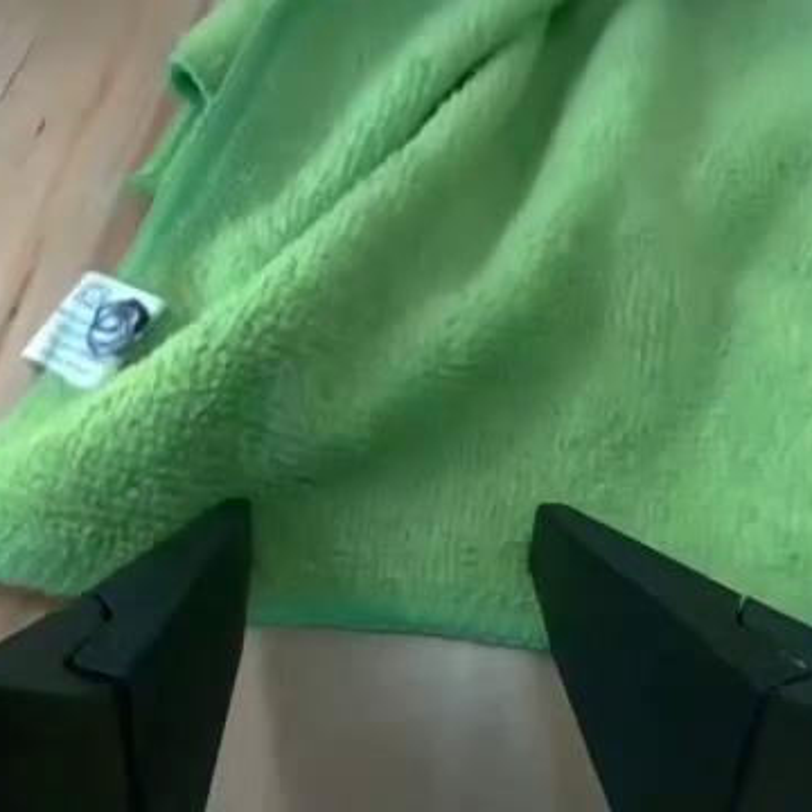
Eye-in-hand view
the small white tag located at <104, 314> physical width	1.8 cm.
